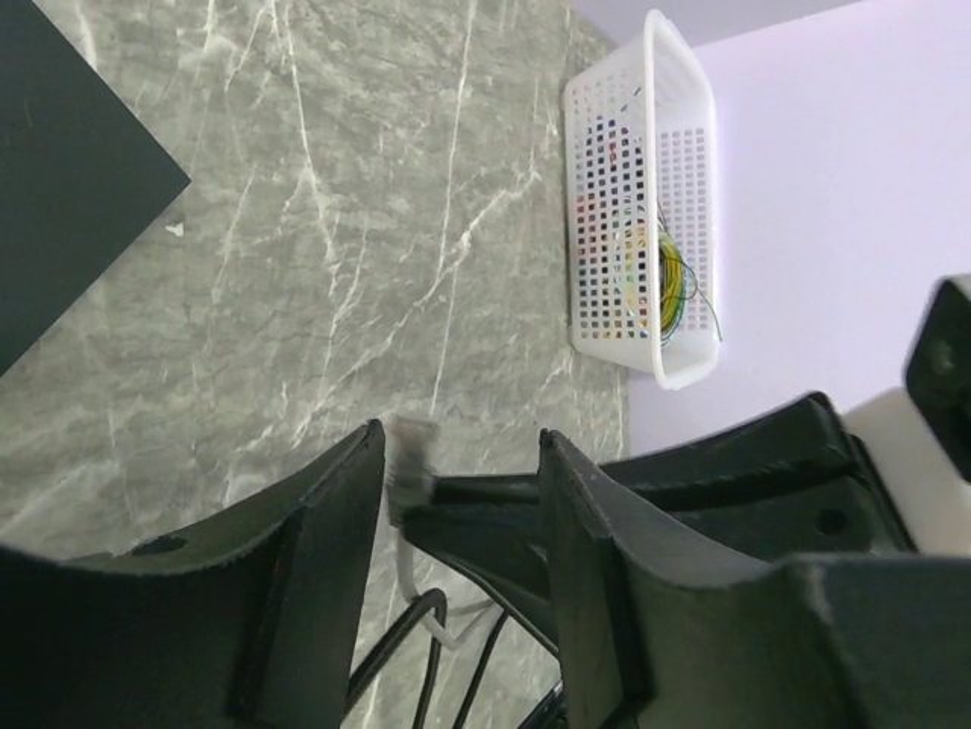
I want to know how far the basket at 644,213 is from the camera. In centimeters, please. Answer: 53.7
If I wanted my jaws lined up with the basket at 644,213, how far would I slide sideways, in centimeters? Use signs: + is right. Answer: 14.7
